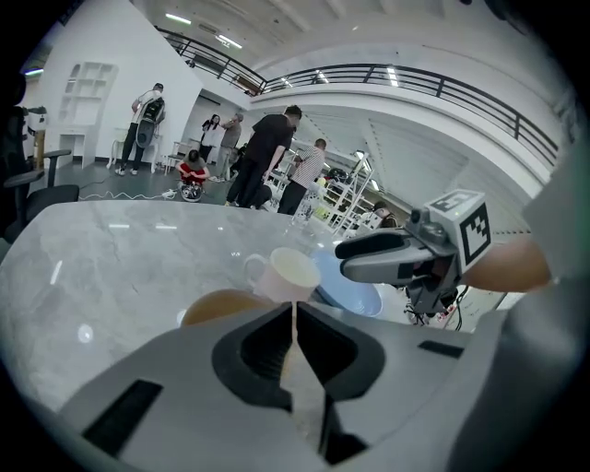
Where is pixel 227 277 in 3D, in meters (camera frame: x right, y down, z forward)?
(-0.121, 0.077, 0.232)

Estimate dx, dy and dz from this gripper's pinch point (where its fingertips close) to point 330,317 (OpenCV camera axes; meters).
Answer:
(0.015, -0.002, -0.032)

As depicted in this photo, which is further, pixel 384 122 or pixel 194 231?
pixel 384 122

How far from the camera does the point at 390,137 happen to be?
83.23 inches

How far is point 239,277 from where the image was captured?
0.24 m

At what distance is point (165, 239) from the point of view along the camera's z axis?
21.9cm

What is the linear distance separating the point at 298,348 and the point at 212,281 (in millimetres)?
174

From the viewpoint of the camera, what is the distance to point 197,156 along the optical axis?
188.7 cm

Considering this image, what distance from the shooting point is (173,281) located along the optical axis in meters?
0.17

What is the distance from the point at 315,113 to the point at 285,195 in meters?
2.68

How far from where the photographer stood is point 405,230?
170 mm

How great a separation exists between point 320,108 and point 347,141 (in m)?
1.62

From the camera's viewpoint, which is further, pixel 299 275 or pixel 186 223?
pixel 186 223

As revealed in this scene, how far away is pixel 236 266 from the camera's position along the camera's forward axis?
10.39 inches

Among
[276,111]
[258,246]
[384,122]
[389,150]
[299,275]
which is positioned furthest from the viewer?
[276,111]

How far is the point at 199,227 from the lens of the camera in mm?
305

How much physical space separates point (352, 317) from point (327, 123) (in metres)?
4.21

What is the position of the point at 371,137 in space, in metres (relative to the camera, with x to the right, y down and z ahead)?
(1.643, -2.072, 2.383)

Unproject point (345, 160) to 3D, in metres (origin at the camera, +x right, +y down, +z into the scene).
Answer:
(0.932, -1.345, 2.265)

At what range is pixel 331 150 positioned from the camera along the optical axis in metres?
2.03

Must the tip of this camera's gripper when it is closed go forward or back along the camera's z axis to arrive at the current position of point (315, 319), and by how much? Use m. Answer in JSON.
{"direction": "back", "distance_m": 0.031}

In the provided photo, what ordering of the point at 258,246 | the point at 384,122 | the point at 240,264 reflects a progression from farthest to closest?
the point at 384,122
the point at 258,246
the point at 240,264

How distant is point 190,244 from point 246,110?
17.981 ft

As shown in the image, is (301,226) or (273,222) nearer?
(273,222)

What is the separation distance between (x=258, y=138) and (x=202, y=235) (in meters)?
1.79

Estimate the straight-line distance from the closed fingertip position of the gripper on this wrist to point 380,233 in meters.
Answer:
0.14

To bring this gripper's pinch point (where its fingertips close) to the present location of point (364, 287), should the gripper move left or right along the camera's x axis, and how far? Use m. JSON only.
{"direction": "right", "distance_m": 0.212}
